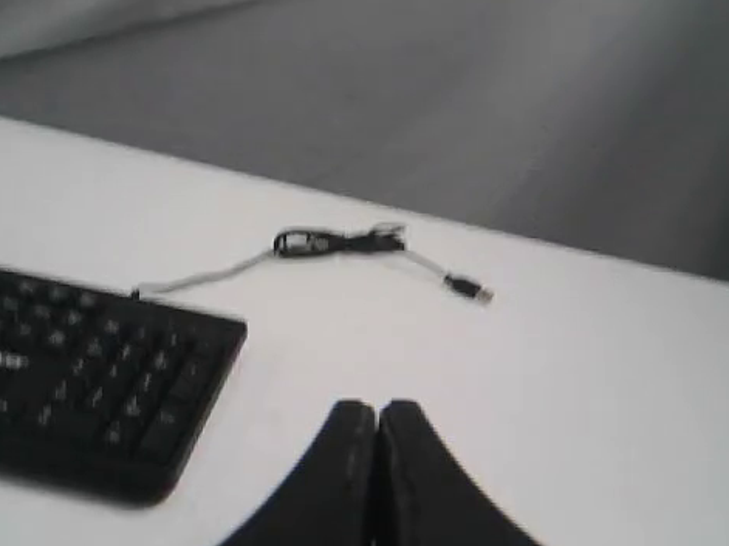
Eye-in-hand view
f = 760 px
Question: if the hand moves 0.1 m straight ahead, does it still fall short of the keyboard at (31, 378)
[A] Yes
[B] No
Answer: A

Question: Please report the left/right offset of the keyboard at (31, 378) from the gripper.
[A] left by 0.176 m
[B] right by 0.176 m
Answer: A

